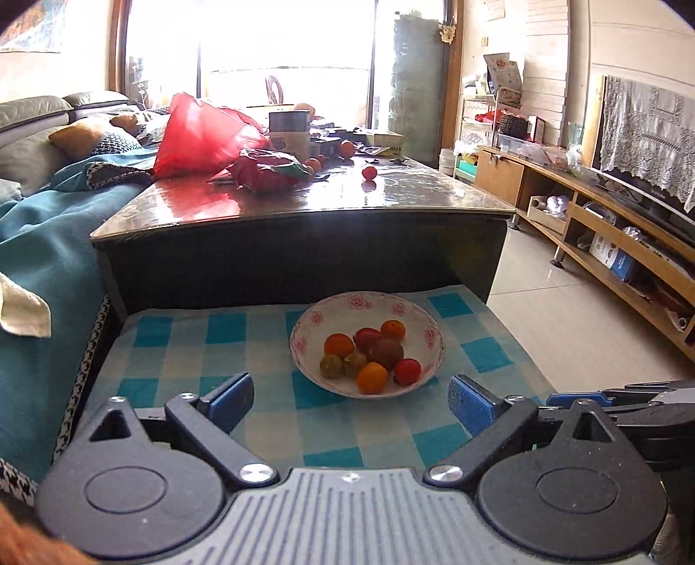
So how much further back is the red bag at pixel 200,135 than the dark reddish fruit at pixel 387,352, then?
roughly 23.5 cm
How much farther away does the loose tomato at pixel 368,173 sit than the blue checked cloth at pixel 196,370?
roughly 18.3 cm
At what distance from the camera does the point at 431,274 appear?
roughly 50.4 cm
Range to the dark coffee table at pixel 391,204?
roughly 42.1 cm
